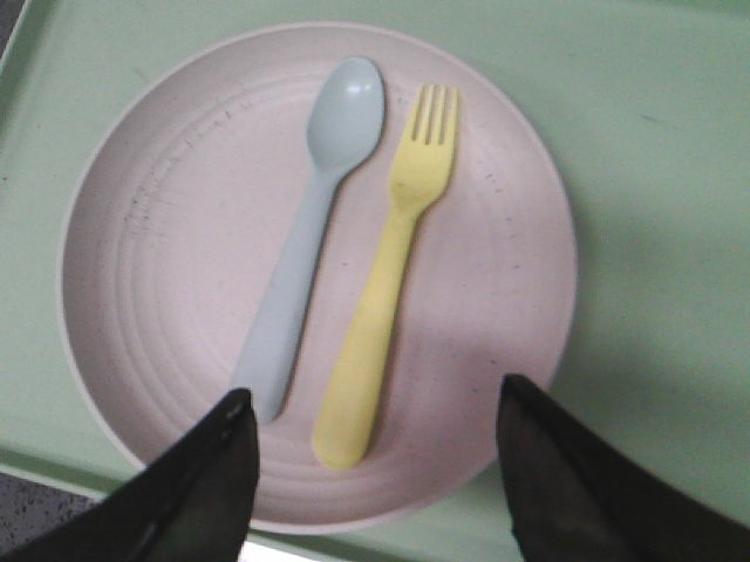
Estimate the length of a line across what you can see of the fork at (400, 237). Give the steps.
Actual span ≈ 16.3 cm
Edges: (332, 467), (446, 86)
Span in the image = √((446 - 332)² + (467 - 86)²) = 398 px
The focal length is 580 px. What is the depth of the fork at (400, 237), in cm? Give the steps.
Distance from the camera = focal length · actual span / span in the image = 580 · 16.3 / 398 = 23.8 cm
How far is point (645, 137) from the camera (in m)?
0.251
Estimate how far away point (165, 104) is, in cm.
24.3
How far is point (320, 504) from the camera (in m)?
0.210
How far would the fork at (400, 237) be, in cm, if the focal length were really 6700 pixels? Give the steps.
Distance from the camera = focal length · actual span / span in the image = 6700 · 16.3 / 398 = 274.4 cm
